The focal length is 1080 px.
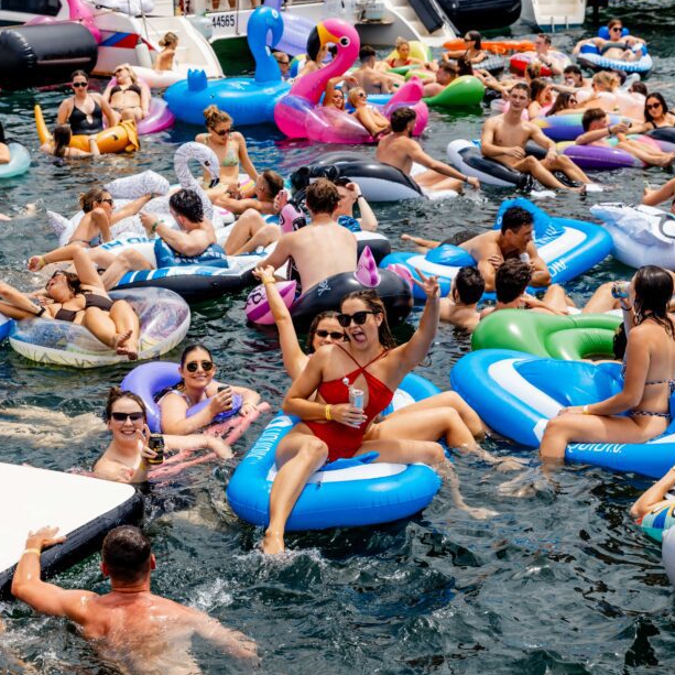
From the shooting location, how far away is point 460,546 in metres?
5.69

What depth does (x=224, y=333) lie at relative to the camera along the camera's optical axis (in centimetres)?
882

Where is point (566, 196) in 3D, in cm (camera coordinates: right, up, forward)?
(261, 160, 1235)

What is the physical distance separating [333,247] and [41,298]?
93.4 inches

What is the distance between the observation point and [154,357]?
824 cm

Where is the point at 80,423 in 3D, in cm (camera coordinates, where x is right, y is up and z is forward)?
(-169, -57, 714)

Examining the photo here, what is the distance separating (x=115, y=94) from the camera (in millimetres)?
15634

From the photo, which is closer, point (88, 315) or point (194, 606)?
point (194, 606)

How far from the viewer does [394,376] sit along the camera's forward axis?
5.79 m

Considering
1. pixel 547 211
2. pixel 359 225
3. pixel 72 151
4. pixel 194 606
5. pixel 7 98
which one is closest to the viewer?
pixel 194 606

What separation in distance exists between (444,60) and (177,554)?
44.7 ft

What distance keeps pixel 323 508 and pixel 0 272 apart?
5369 mm

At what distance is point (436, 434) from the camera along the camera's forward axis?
6.34 metres

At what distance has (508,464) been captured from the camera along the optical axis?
21.1 feet

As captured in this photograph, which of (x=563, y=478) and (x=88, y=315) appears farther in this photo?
(x=88, y=315)

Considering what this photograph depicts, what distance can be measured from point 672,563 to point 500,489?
5.07ft

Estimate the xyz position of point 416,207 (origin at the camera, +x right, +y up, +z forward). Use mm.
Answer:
(870, 1426, 11901)

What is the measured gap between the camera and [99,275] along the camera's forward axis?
358 inches

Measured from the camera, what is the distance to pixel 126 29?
18.8 metres

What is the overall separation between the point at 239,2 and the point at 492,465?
54.1ft

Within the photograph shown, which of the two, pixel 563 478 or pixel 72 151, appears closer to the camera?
pixel 563 478

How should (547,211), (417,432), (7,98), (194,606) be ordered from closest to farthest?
1. (194,606)
2. (417,432)
3. (547,211)
4. (7,98)

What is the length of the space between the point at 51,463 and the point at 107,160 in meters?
7.96
